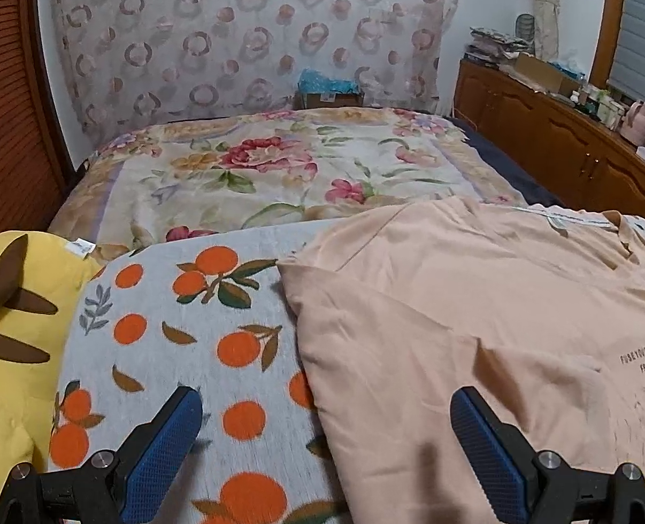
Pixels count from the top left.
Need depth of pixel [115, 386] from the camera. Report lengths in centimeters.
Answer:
The camera is 13 cm from pixel [115, 386].
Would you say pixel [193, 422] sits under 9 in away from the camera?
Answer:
Yep.
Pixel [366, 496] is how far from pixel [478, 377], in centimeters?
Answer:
About 8 cm, straight-line.
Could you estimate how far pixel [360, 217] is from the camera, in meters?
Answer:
Its depth is about 0.22 m.
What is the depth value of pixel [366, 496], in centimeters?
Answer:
9 cm from the camera.
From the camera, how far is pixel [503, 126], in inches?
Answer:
The depth is 60 in.
